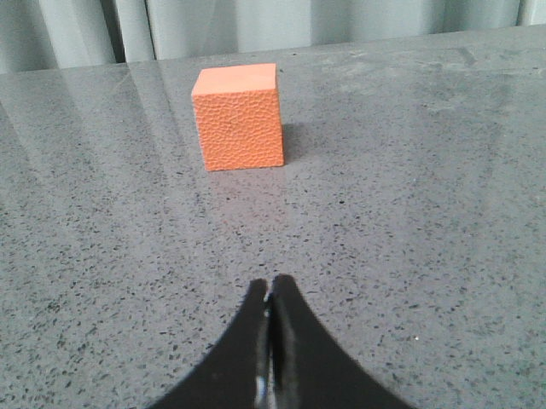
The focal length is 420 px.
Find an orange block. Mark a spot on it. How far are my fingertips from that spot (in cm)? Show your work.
Where the fingertips would meet: at (280, 309), depth ≈ 11.7 cm
Orange block: at (239, 118), depth ≈ 29.2 cm
Ahead = object depth - fingertip depth = 29.2 - 11.7 = 17.5 cm
Right of the fingertips ≈ -2.4 cm
Down from the fingertips ≈ -8.5 cm
Total distance = sqrt(ahead^2 + right^2 + down^2) = sqrt(17.5^2 + (-2.4)^2 + (-8.5)^2) = 19.6 cm
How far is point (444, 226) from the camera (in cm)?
23.6
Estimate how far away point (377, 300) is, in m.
0.195
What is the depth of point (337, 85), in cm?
46.0
